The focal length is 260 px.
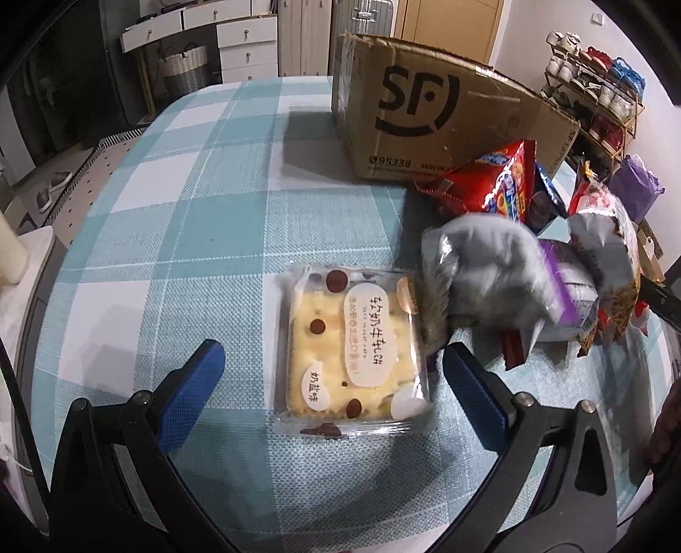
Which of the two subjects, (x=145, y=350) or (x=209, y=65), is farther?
(x=209, y=65)

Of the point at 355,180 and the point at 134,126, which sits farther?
the point at 134,126

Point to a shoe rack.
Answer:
(596, 85)

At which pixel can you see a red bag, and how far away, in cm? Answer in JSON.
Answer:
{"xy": [490, 183], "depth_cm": 15.5}

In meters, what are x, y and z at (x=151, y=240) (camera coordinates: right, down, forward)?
(-0.159, -0.023, 0.188)

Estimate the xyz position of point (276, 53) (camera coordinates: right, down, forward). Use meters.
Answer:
(-0.425, -1.574, 1.423)

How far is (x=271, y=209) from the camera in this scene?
0.706 feet

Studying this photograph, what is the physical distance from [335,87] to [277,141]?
0.382 ft

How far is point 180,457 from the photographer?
0.10 m

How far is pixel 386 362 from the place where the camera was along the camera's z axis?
0.417ft

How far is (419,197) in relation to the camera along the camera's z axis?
0.24 m

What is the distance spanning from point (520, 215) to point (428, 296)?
0.12 m

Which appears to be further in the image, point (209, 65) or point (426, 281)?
point (209, 65)

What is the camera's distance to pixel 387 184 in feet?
0.81

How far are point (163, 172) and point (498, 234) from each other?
32.5 centimetres

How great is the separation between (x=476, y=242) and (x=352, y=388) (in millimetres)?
96

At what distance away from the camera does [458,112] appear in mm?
172

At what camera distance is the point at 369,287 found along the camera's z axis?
0.15m

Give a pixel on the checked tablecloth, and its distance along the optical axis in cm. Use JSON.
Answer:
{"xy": [192, 221], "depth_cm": 20.2}

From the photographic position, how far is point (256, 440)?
0.12 metres
